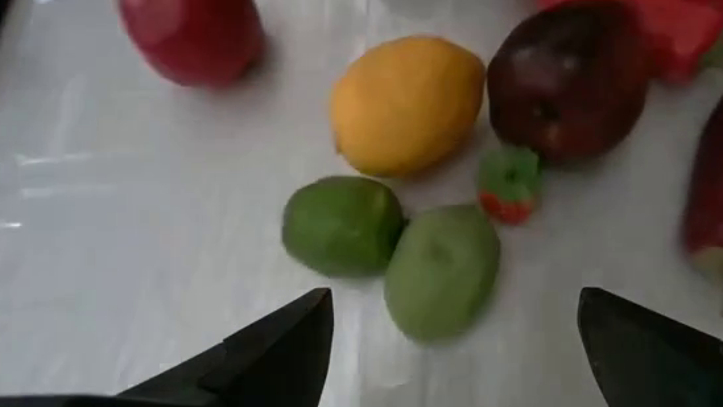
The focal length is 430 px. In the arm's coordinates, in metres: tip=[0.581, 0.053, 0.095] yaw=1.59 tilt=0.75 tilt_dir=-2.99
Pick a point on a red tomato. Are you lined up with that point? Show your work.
Red tomato: pixel (194, 31)
Where the gripper would land if lowered vertically: (466, 352)
Gap right in the picture ~ -0.125 m
Gap up in the picture ~ 0.150 m
Picture right, in the arm's axes = (cos(yaw), sin(yaw)) = (cos(1.59), sin(1.59)) = (-0.019, 1.000)
Picture up, in the arm's axes = (-sin(yaw), cos(yaw)) = (-1.000, -0.019)
Move = gap right * picture right + gap up * picture up = -0.125 * (-0.019, 1.000) + 0.150 * (-1.000, -0.019) = (-0.148, -0.128) m
Target = tip + move = (0.581, 0.053) + (-0.148, -0.128) = (0.433, -0.075) m
Length of the move = sqrt((-0.148)**2 + (-0.128)**2) = 0.196 m
Lined up (within 0.02 m)? 0.196 >= 0.02, so no
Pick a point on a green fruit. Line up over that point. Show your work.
Green fruit: pixel (446, 258)
Where the gripper would land if lowered vertically: (466, 352)
Gap right in the picture ~ -0.005 m
Gap up in the picture ~ 0.029 m
Picture right, in the arm's axes = (cos(yaw), sin(yaw)) = (cos(1.59), sin(1.59)) = (-0.019, 1.000)
Picture up, in the arm's axes = (-sin(yaw), cos(yaw)) = (-1.000, -0.019)
Move = gap right * picture right + gap up * picture up = -0.005 * (-0.019, 1.000) + 0.029 * (-1.000, -0.019) = (-0.029, -0.006) m
Target = tip + move = (0.581, 0.053) + (-0.029, -0.006) = (0.552, 0.047) m
Length of the move = sqrt((-0.029)**2 + (-0.006)**2) = 0.030 m
Lined up before moving (within 0.02 m)? 0.030 >= 0.02, so no
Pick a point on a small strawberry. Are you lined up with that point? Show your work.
Small strawberry: pixel (511, 167)
Where the gripper would land if lowered vertically: (466, 352)
Gap right in the picture ~ 0.023 m
Gap up in the picture ~ 0.072 m
Picture right, in the arm's axes = (cos(yaw), sin(yaw)) = (cos(1.59), sin(1.59)) = (-0.019, 1.000)
Picture up, in the arm's axes = (-sin(yaw), cos(yaw)) = (-1.000, -0.019)
Move = gap right * picture right + gap up * picture up = 0.023 * (-0.019, 1.000) + 0.072 * (-1.000, -0.019) = (-0.072, 0.022) m
Target = tip + move = (0.581, 0.053) + (-0.072, 0.022) = (0.509, 0.075) m
Length of the move = sqrt((-0.072)**2 + 0.022**2) = 0.075 m
Lined up (within 0.02 m)? 0.075 >= 0.02, so no
